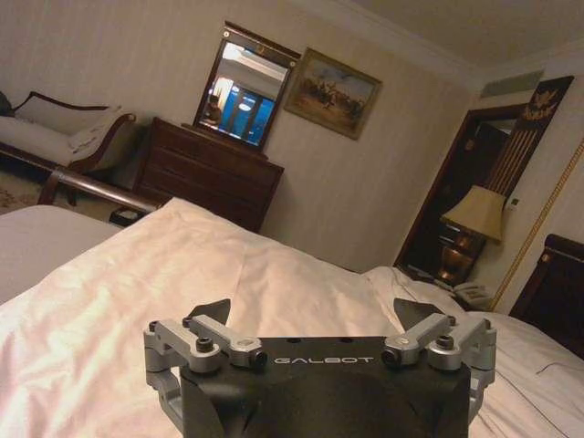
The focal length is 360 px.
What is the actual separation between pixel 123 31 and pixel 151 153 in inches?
45.73

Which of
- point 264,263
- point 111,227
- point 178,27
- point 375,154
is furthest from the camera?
point 375,154

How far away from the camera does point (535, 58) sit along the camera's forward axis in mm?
2812

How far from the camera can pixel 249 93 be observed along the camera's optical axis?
331.4 centimetres

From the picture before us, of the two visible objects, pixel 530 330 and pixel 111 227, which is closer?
pixel 111 227

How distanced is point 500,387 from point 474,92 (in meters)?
3.334

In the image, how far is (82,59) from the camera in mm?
3129

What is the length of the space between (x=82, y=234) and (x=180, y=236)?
423 millimetres

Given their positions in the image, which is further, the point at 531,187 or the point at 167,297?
the point at 531,187

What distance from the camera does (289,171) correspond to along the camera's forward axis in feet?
11.652

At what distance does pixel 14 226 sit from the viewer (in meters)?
1.226

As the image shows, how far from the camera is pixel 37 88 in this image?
10.322ft

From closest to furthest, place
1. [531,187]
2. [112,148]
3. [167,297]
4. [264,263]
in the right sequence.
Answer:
[167,297]
[264,263]
[531,187]
[112,148]

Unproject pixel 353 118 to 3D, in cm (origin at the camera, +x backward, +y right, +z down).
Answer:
(-347.5, 57.7, -102.2)

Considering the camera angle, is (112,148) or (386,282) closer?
(386,282)

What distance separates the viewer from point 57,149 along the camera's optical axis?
8.770 feet

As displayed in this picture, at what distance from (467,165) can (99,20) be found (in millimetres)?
3516

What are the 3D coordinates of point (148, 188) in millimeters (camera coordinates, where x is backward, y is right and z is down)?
(-2992, -1213, -296)

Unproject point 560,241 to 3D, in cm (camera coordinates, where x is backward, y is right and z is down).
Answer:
(-199.2, 148.9, 9.8)

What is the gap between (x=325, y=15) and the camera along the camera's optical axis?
322.3 cm

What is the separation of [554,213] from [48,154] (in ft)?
11.367

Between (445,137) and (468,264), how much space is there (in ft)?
5.279

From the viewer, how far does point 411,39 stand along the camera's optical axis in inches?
131.58
